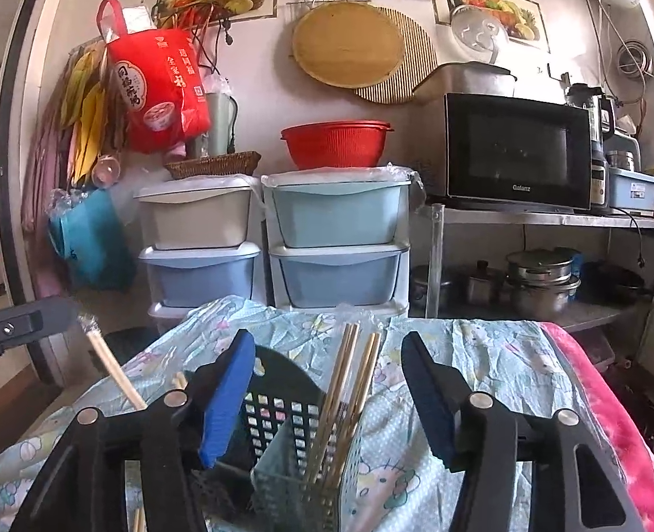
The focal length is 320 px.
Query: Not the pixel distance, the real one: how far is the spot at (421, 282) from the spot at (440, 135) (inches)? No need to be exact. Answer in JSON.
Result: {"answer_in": 18}
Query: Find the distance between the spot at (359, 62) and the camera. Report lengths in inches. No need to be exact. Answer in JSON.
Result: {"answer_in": 34}
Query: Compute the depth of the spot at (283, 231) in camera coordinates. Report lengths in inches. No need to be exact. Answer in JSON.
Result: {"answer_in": 29}
